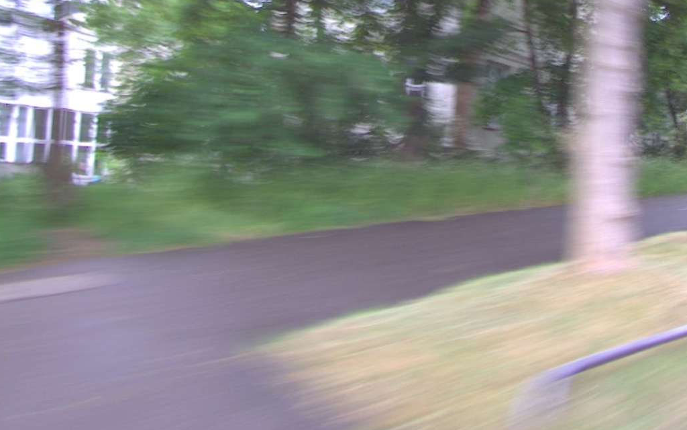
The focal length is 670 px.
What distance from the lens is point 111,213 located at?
783 centimetres

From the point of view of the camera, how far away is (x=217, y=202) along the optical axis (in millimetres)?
9223

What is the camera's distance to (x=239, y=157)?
1078 centimetres

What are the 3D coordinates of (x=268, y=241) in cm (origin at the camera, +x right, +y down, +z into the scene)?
(-83, 28, 760)

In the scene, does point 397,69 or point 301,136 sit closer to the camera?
point 397,69

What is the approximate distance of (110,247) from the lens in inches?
276

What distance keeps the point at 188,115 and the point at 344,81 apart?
2.39m

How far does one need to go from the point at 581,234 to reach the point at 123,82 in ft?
28.9

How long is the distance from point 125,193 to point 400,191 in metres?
4.26

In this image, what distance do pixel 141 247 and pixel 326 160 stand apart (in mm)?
3957

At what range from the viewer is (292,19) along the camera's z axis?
16.0 m

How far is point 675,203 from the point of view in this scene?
13318mm

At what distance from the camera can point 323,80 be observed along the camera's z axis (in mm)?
9675

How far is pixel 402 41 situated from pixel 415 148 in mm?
1871

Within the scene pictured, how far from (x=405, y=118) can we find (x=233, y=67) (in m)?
2.67

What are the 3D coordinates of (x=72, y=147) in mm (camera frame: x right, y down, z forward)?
(-3921, -960, 9879)

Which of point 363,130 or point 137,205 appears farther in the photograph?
point 363,130

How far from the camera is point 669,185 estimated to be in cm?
1671

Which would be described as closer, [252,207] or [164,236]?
[164,236]

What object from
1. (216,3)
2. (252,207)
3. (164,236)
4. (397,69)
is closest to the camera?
(164,236)

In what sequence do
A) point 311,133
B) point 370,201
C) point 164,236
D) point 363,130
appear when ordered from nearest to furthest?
point 164,236, point 370,201, point 311,133, point 363,130

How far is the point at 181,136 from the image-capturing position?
11116 mm

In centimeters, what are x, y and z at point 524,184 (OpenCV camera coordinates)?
(357, -58, 1289)
